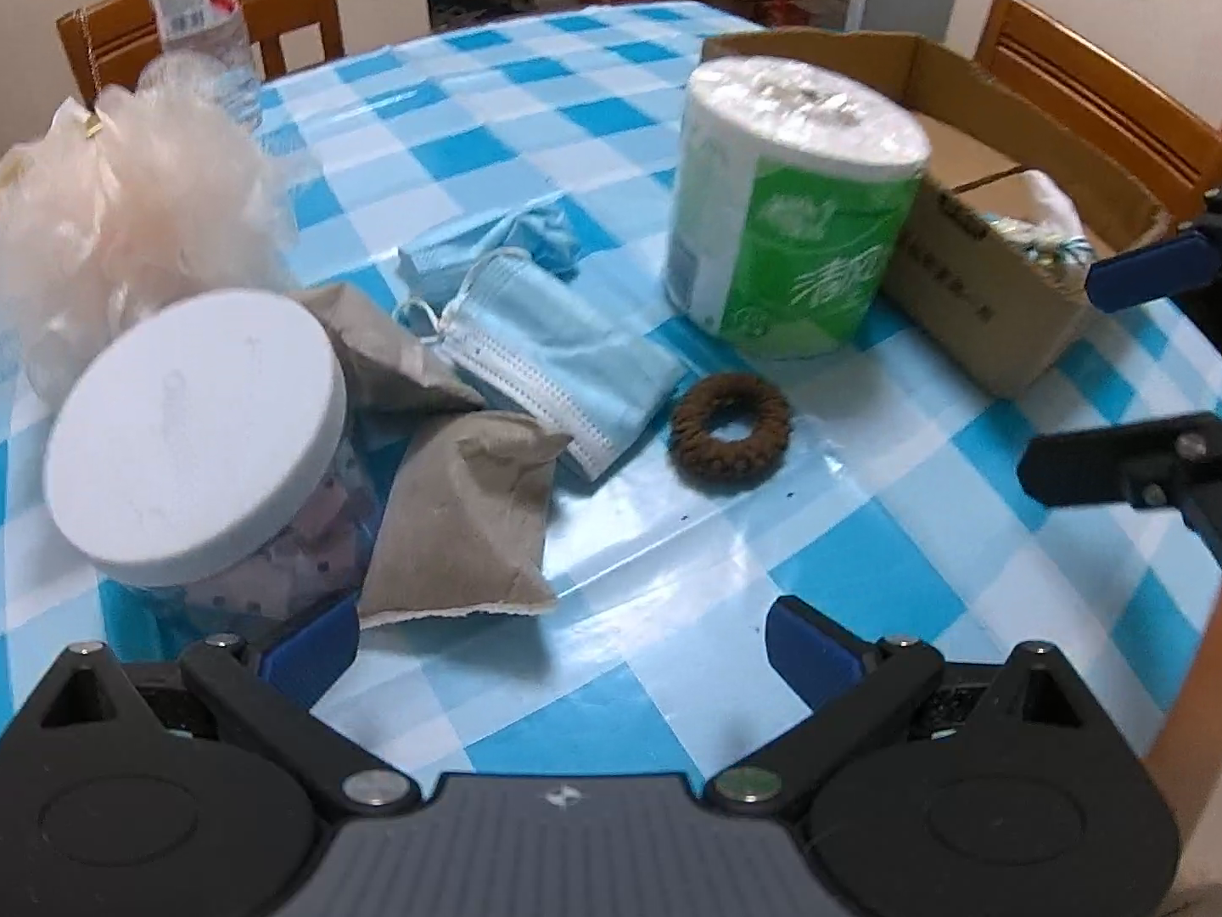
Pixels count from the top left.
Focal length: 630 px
- If this photo were turned upside down, would the beige pouch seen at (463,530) show up to the left or right of the toilet roll?
= right
- If the toilet roll were knocked directly away from the beige pouch, would it slide toward the left or right edge of the picture?
= right
- Scanning the photo bottom row first and moving up, which gets encountered earlier, the toilet roll or the beige pouch?
= the beige pouch
